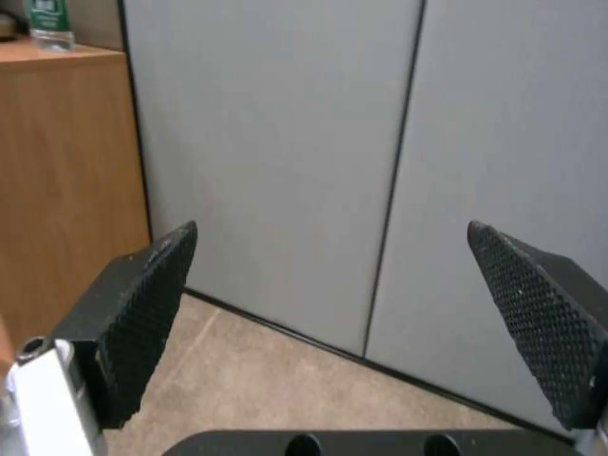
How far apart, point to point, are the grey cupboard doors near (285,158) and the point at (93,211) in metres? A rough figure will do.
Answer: 0.41 meters
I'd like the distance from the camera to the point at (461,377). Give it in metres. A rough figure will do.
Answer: 0.65 meters
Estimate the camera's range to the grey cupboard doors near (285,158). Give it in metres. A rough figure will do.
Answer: 0.61 meters
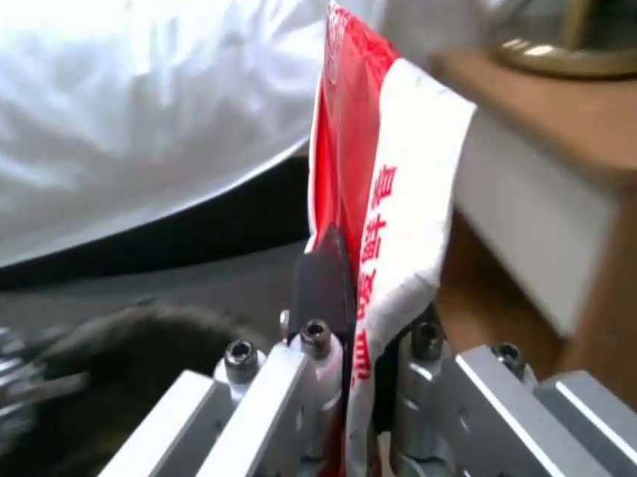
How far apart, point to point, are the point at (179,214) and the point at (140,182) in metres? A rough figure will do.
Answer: 0.08 meters
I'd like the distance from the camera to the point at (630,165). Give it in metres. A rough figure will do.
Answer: 0.31 meters
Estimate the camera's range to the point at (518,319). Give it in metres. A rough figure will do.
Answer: 0.74 meters
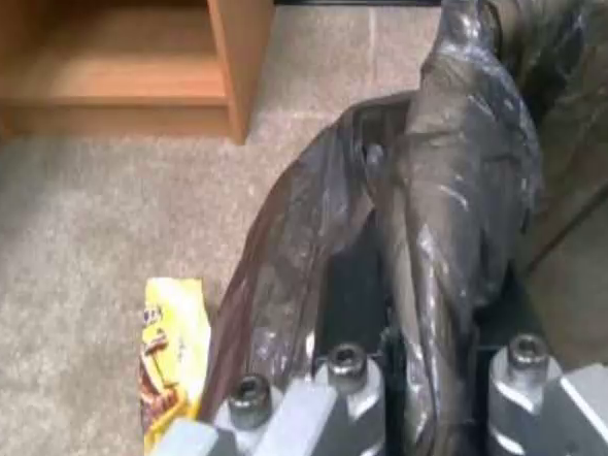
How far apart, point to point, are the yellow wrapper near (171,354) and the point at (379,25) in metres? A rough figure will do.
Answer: 0.61 meters
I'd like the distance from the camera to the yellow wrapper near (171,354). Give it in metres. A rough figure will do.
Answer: 0.59 meters
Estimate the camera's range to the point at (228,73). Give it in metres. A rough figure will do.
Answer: 0.74 meters
